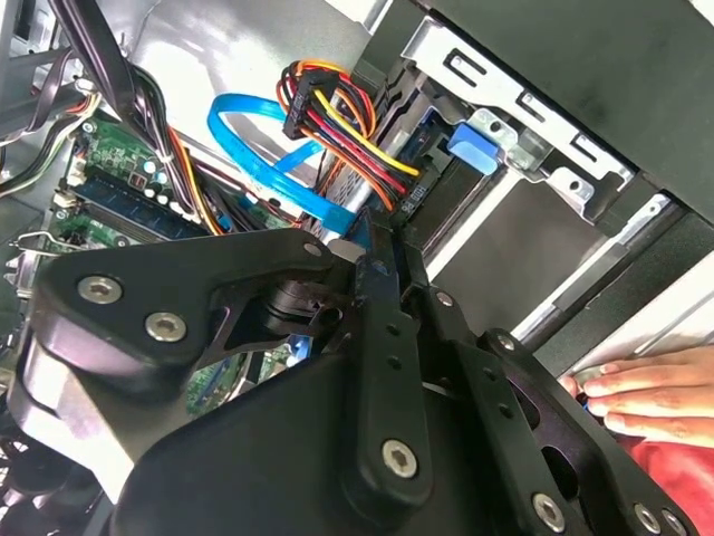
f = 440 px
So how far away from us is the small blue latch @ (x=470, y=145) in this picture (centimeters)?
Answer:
14 centimeters.
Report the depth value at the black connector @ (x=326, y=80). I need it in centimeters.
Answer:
15 centimeters.
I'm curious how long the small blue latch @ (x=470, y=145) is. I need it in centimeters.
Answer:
2 centimeters.
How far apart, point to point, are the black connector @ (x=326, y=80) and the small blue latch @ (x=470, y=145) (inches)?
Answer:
2 inches.
